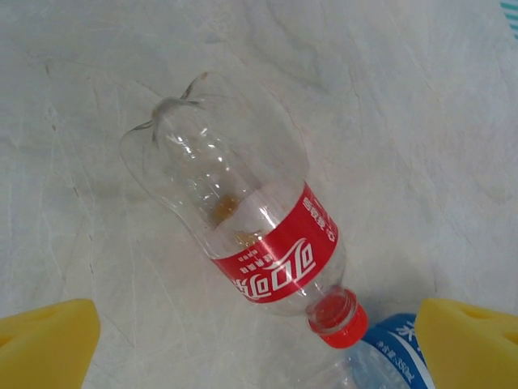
From the fingertips, how far forward (along the gripper axis) is the blue-label bottle at 389,361? (in centimetres) No need to be exact. Use a full sentence.

The remaining forward travel before the fingers are even with the blue-label bottle at 389,361 is 6 cm.

What's the forward offset of the red label at 278,257 from the fingertips along the tool axis? (in centimetres) No need to be exact. Use a full sentence.

In the gripper's forward direction, the gap from the tips to the red label at 278,257 measures 4 cm.

Shift the hand to face the blue-label bottle at 389,361: how much over and up or down? (in centimetres) No need to be exact. Use a full sentence.

The gripper is lined up with the blue-label bottle at 389,361 once it moves 8 cm to the right and 10 cm down.

I need to line up with the red label at 278,257. How far sideways? (in centimetres) No need to be exact. Use a full sentence.

The sideways correction needed to align the end effector with the red label at 278,257 is 1 cm to the right.

